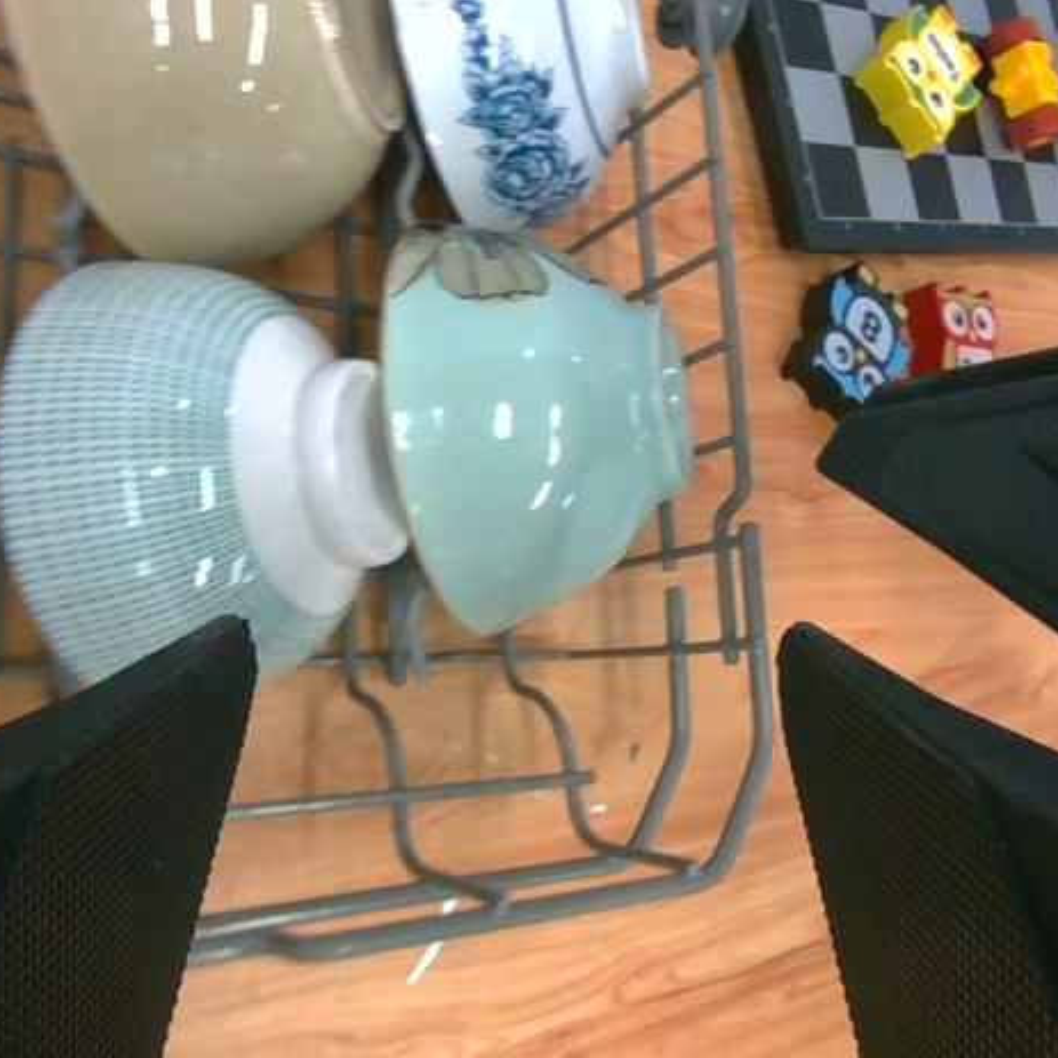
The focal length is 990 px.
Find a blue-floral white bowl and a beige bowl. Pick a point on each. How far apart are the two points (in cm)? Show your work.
Blue-floral white bowl: pixel (522, 42), depth ≈ 26.1 cm
Beige bowl: pixel (204, 65), depth ≈ 21.5 cm
Gap in the image plane ≈ 7.5 cm
Depth gap = 26.1 - 21.5 = 4.6 cm
Distance = sqrt(gap in the image plane^2 + depth gap^2) = sqrt(7.5^2 + 4.6^2) = 8.8 cm
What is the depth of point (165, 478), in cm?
19.6
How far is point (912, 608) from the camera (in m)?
0.454
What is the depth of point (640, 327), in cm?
26.1
